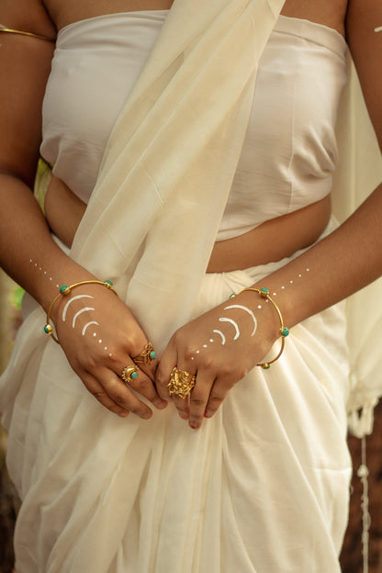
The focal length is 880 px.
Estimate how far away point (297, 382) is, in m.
0.928
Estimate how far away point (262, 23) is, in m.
0.861
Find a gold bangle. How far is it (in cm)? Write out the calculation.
Pixel: (280, 330)
Opposite edges: (261, 288), (278, 358)
Span in the image = sqrt((278 - 261)^2 + (358 - 288)^2) = 72 px
Real span: about 7.1 cm
Depth = focal length * real span / span in the image = 880 * 7.1 / 72 = 86.8 cm
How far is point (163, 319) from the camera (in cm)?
88.2
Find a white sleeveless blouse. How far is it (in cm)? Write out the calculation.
Pixel: (272, 127)
Opposite edges: (46, 91), (332, 129)
Span in the image = sqrt((332 - 46)^2 + (129 - 91)^2) = 289 px
Real span: about 29.4 cm
Depth = focal length * real span / span in the image = 880 * 29.4 / 289 = 89.5 cm
